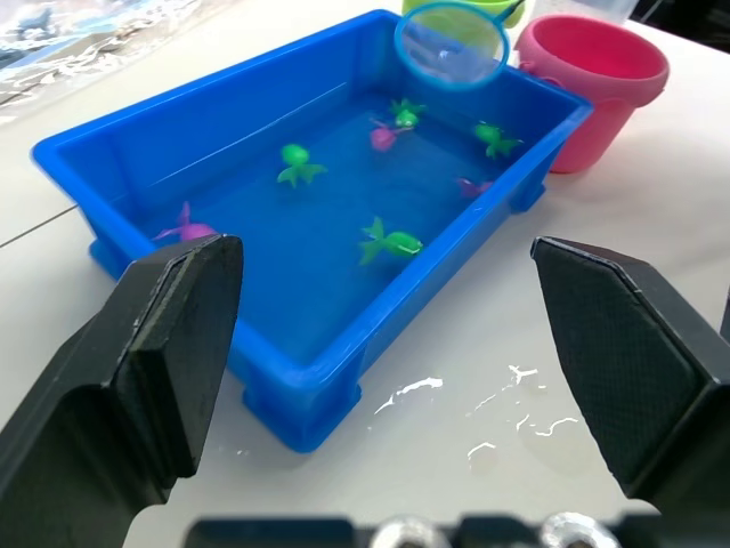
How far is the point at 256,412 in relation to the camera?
0.219m

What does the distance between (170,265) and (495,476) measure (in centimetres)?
19.4

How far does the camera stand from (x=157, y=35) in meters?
0.458

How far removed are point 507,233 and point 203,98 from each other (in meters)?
0.216

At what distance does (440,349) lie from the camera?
25.3cm

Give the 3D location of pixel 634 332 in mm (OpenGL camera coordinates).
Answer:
(41, -9, -67)

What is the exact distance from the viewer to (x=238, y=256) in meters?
0.098

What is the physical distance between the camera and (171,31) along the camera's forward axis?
1.538 ft

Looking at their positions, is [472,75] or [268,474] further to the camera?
[472,75]

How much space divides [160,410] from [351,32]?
32.8 centimetres

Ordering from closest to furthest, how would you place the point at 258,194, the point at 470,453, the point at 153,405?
the point at 153,405
the point at 470,453
the point at 258,194

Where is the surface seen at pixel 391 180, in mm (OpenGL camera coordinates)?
(21, 67, -330)

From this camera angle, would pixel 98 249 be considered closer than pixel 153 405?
No

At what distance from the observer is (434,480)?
0.206m

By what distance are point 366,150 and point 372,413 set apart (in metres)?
0.207

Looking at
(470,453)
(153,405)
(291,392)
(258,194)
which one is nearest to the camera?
(153,405)

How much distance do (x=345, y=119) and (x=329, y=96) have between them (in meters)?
0.023

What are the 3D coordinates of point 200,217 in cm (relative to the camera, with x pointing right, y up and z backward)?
(-10.2, 3.4, -27.9)

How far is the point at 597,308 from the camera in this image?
0.076m

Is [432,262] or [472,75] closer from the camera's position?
[432,262]

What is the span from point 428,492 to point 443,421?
36mm

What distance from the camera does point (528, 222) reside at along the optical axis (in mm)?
330

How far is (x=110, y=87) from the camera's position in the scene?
40.4cm
